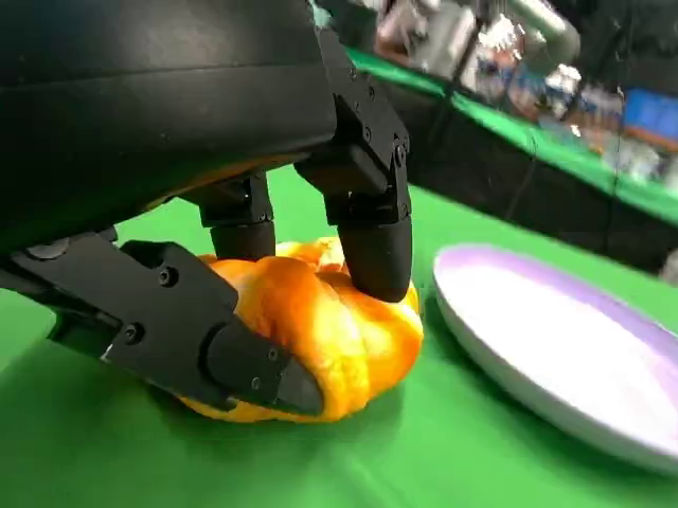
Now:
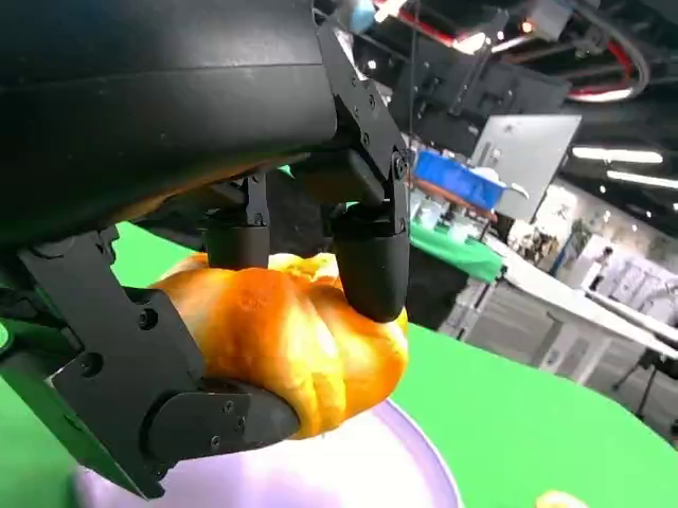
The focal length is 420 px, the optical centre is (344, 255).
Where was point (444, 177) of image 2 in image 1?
[664, 122]
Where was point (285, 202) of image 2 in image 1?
[481, 155]
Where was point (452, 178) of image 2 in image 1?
[673, 124]
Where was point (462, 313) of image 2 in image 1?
[675, 275]
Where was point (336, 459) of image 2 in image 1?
[607, 360]
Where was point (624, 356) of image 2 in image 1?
out of view
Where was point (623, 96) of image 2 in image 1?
out of view
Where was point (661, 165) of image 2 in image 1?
out of view
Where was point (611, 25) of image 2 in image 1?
out of view
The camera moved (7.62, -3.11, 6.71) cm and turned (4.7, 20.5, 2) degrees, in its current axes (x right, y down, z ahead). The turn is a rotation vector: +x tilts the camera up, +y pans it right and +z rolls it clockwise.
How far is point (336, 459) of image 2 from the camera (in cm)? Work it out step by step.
Match in image 1: (607, 360)
Lens distortion: small
Corrected for the turn = (607, 360) rotated by (-4.7, -20.5, -2) degrees = (437, 375)
Shift in x = 437 - 336 = 101 px
Pixels from centre = 437 - 344 = 93 px
Depth = (focal length * move right - pixels from centre * move ahead) / shift = (420 * 7.62 - 93 * 6.71) / 101 = (3200.4 - 624.03) / 101 = 2576.37 / 101 = 25.5 cm
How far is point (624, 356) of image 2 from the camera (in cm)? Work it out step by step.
Match in image 1: out of view, so can't triangulate
Estimated depth ≈ 408.5 cm
